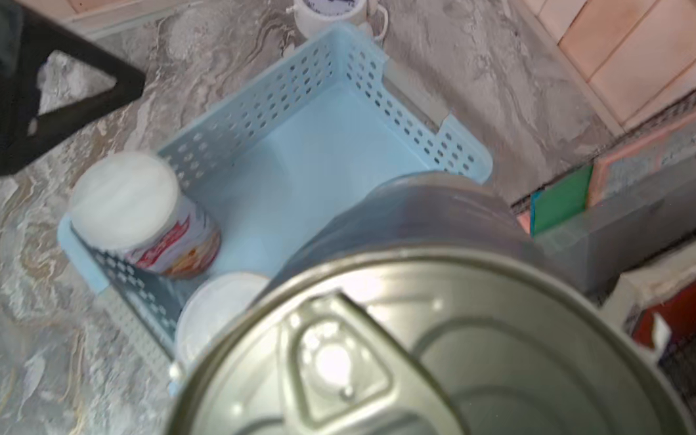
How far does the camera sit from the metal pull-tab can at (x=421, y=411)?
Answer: That's 5.7 cm.
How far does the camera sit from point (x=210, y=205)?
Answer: That's 46.3 cm.
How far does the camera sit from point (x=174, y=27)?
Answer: That's 53.5 cm.
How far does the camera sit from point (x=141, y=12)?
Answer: That's 58.6 cm.
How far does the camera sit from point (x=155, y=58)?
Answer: That's 52.0 cm.
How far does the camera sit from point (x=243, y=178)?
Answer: That's 47.3 cm.
